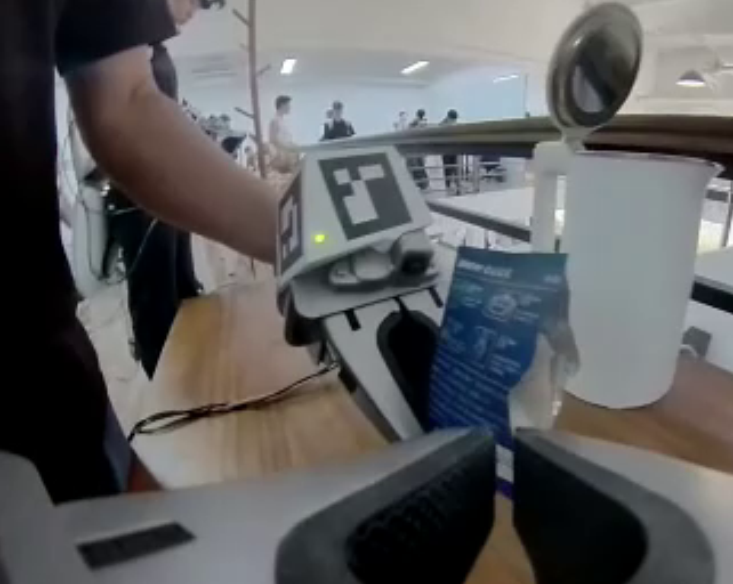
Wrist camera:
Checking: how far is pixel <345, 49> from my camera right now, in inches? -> 160.2 in
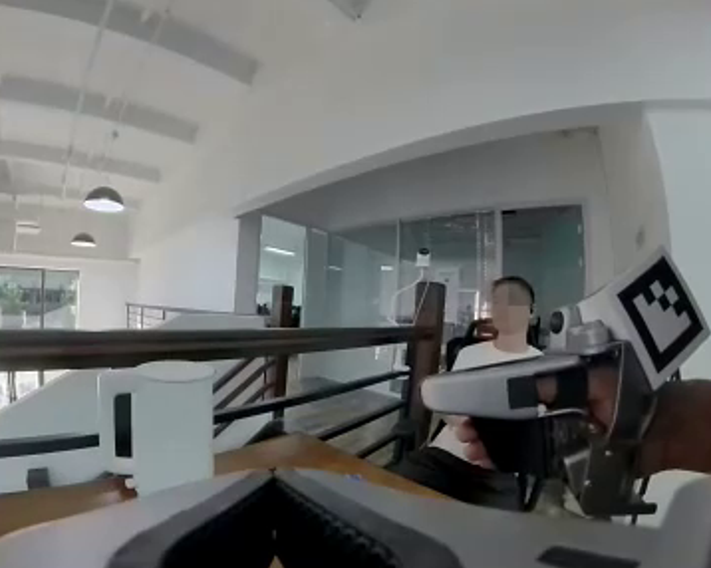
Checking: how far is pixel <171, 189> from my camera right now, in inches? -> 174.2 in
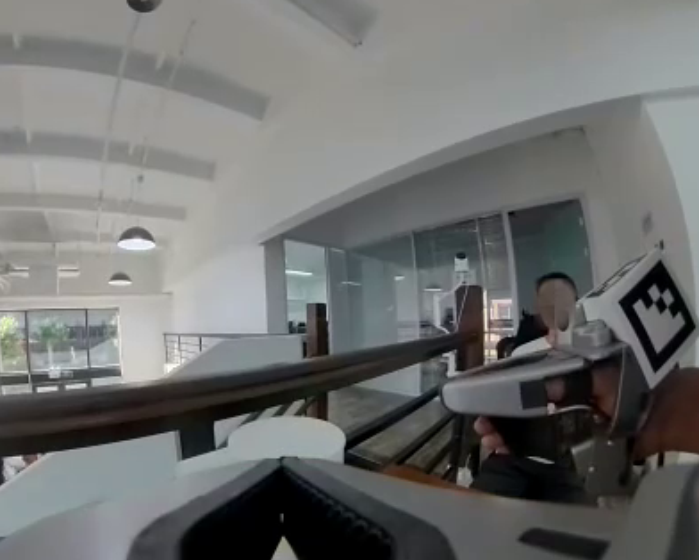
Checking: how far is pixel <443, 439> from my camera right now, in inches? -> 64.6 in
